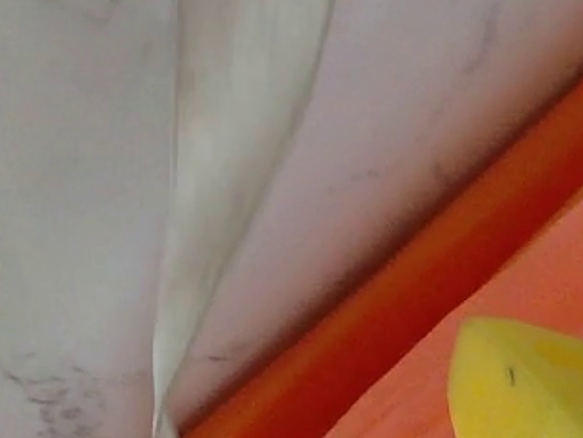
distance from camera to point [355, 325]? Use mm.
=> 199 millimeters.
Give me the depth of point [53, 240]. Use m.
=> 0.119 meters.
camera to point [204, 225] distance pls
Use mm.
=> 144 millimeters.
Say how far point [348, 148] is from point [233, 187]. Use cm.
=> 3.0 centimeters.
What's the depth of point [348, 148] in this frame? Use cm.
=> 15.9 centimeters.
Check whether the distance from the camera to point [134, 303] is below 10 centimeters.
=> No.
